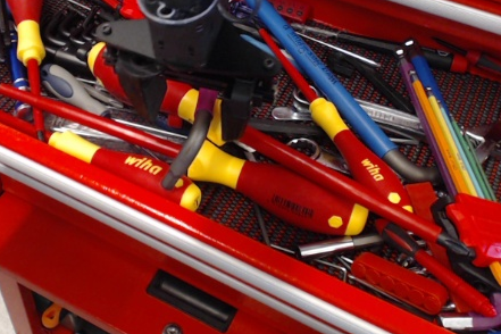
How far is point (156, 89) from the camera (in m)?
0.418
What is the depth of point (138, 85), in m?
0.386
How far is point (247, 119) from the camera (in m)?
0.379
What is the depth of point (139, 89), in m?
0.388
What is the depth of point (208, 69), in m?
0.357
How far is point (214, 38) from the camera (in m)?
0.361
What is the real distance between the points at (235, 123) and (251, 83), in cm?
3.1
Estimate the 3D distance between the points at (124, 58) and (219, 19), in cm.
5.9
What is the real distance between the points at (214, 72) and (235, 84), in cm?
1.7
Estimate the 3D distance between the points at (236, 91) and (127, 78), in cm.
6.2
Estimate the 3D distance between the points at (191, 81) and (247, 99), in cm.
3.6
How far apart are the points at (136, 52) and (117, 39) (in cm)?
1.4
